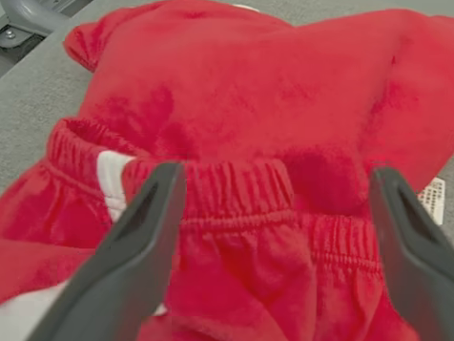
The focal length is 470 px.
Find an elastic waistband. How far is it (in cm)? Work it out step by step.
Pixel: (239, 191)
Edge pixels: (207, 228), (221, 162)
Size in pixels = √((221 − 207)² + (228 − 162)²) = 67 px
Actual size ≈ 1.6 cm
Distance from the camera = focal length × actual size / size in pixels = 470 × 1.6 / 67 = 11.2 cm
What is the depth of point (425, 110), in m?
0.208
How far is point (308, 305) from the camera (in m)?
0.107
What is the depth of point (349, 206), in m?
0.161
